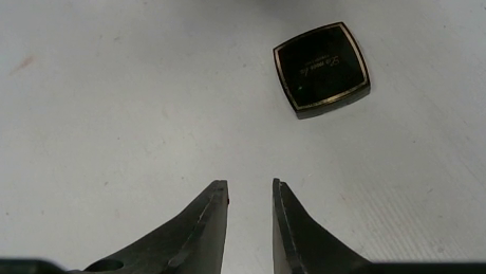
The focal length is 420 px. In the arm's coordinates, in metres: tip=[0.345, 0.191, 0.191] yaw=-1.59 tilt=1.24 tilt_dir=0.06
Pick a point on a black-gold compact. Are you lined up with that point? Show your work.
Black-gold compact: pixel (323, 75)
Where the gripper would land if lowered straight down: (306, 245)
Offset right in the picture ≈ 0.020 m
Offset up in the picture ≈ 0.126 m
Picture right, in the arm's axes = (cos(yaw), sin(yaw)) = (cos(-1.59), sin(-1.59)) = (-0.019, -1.000)
Picture up, in the arm's axes = (-sin(yaw), cos(yaw)) = (1.000, -0.019)
Move = offset right × picture right + offset up × picture up = 0.020 × (-0.019, -1.000) + 0.126 × (1.000, -0.019) = (0.126, -0.022) m
Goal = tip + move = (0.345, 0.191) + (0.126, -0.022) = (0.471, 0.169) m
Length of the move = √(0.126² + (-0.022)²) = 0.128 m
Lined up (within 0.02 m)? 0.128 ≥ 0.02, so no
